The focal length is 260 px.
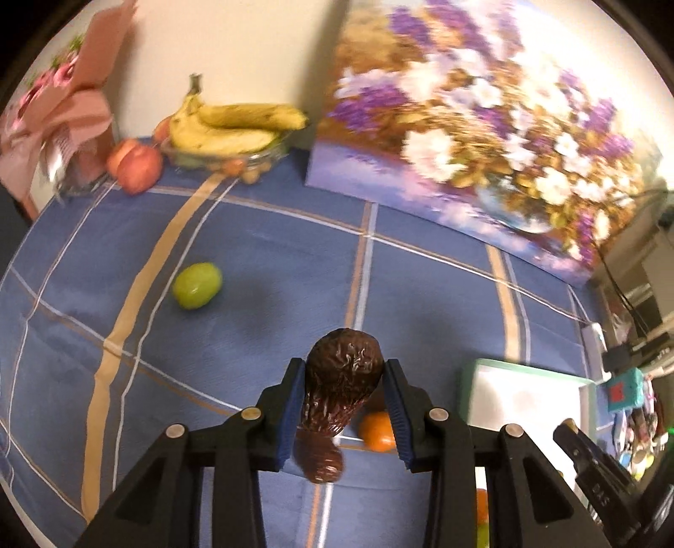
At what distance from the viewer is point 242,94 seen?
0.288 meters

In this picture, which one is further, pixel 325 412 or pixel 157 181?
pixel 157 181

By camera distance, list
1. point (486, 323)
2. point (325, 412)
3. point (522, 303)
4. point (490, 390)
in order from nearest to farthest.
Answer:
point (325, 412) → point (490, 390) → point (486, 323) → point (522, 303)

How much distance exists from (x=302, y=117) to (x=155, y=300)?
0.912ft

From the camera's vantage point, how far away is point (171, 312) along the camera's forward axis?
21.3cm

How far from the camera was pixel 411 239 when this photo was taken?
0.322 m

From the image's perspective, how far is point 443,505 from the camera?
0.040 m

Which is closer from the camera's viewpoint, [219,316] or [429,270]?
[219,316]

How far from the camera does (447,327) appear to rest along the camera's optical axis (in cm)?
26.8

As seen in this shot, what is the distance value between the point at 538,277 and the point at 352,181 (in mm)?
359

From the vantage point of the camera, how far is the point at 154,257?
23.5 centimetres

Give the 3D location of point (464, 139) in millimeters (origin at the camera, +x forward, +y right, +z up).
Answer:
(255, 155, 198)

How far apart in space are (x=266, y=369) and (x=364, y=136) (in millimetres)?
286

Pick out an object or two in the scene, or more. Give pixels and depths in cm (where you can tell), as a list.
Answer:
- red apple (135, 165)
- pink bouquet (55, 118)
- green fruit (197, 285): 20.6 cm
- dark brown wrinkled fruit (341, 380): 11.0 cm

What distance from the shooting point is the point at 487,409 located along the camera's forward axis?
0.754ft

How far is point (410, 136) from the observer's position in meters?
0.268

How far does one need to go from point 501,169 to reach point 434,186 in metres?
0.103

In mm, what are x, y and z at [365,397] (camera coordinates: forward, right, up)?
(116, 11, -48)
